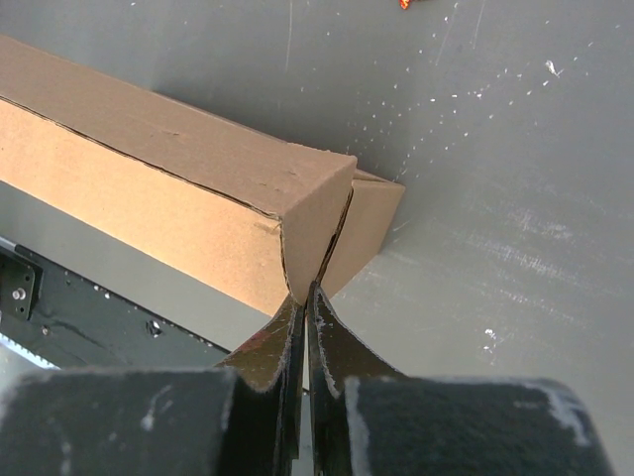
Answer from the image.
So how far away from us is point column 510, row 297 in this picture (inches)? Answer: ~12 in.
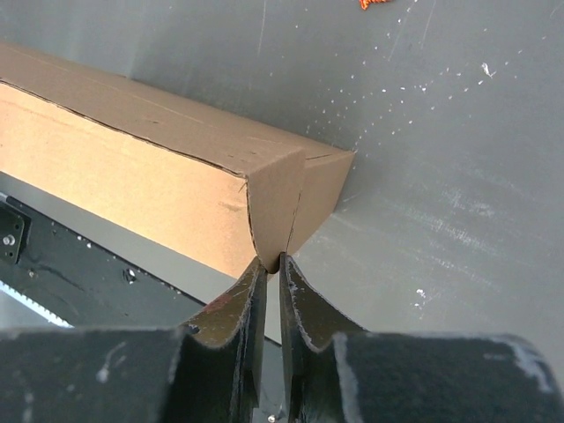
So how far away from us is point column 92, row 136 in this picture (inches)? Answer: ~7 in.
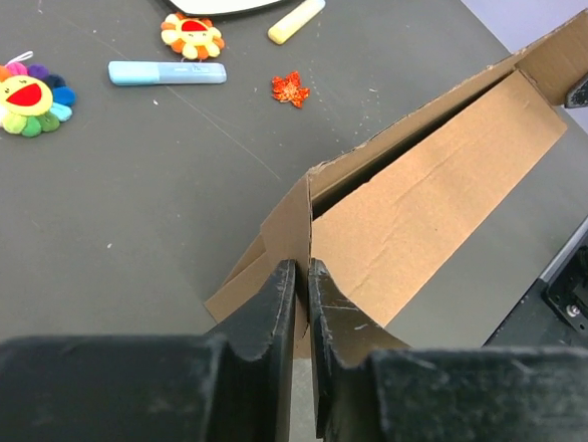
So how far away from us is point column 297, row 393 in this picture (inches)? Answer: ~13 in.
